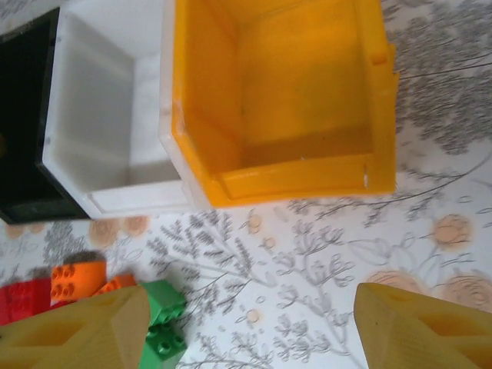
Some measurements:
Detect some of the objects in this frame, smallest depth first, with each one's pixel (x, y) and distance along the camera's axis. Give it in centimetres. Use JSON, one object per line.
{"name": "green toy brick", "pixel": [164, 347], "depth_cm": 21.5}
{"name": "green toy brick", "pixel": [166, 304], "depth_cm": 22.4}
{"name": "yellow plastic bin", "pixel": [273, 100], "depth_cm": 24.3}
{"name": "white plastic bin", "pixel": [103, 144], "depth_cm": 27.1}
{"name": "orange toy brick", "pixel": [72, 281], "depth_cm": 27.3}
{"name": "red toy brick", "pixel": [28, 299], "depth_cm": 29.7}

